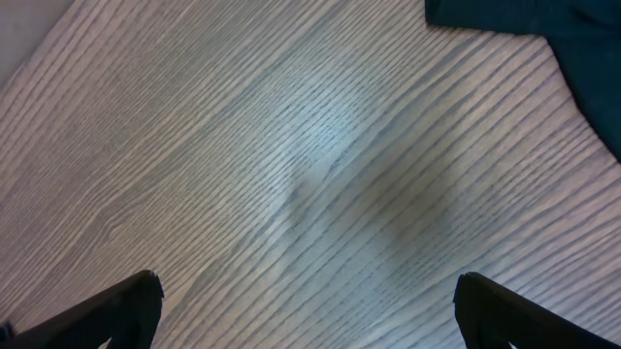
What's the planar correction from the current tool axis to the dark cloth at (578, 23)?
right by 18.0 cm, then up by 7.5 cm
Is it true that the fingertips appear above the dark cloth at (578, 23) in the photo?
no
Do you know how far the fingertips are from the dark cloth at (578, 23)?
roughly 25.2 cm
